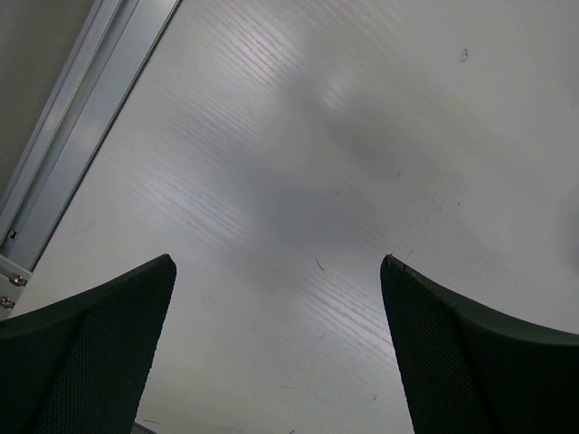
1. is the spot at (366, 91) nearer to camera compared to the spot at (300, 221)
Yes.
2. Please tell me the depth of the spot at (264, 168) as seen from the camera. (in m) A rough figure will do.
0.24 meters.
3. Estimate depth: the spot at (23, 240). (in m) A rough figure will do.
0.29 meters.
